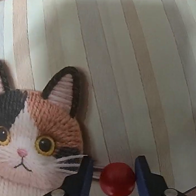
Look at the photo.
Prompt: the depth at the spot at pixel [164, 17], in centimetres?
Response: I'd estimate 13 cm.

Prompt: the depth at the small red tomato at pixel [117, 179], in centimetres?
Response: I'd estimate 11 cm.

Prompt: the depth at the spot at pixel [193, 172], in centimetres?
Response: I'd estimate 13 cm.

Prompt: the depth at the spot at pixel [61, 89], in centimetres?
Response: I'd estimate 13 cm.

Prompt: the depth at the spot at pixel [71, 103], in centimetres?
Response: I'd estimate 13 cm.

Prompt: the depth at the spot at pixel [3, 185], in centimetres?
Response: I'd estimate 12 cm.

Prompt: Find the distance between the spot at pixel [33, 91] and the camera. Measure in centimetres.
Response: Its depth is about 13 cm.

